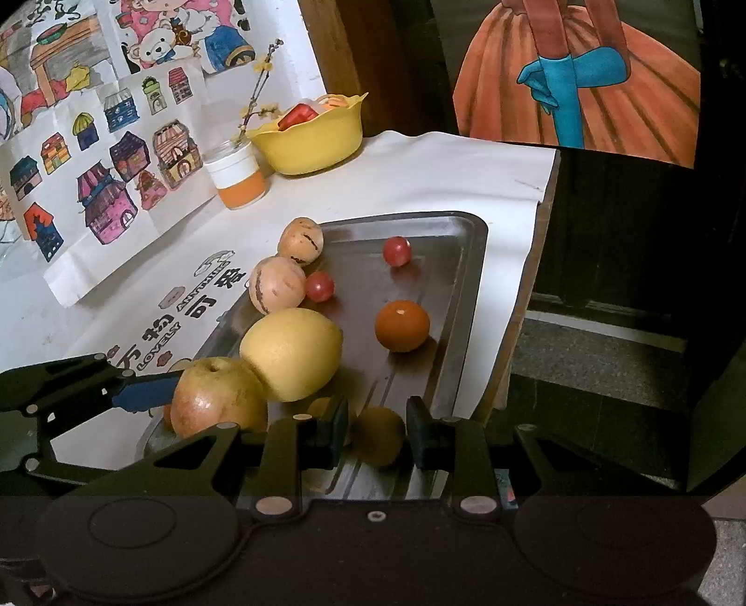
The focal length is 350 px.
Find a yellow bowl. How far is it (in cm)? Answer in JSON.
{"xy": [322, 141], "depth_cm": 48.3}
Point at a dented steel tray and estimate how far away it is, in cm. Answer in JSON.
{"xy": [441, 276], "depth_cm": 26.5}
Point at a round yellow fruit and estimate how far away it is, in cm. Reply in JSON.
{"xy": [293, 348], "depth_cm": 18.4}
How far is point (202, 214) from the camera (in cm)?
51.0
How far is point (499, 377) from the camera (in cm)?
20.0
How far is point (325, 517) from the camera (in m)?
0.052
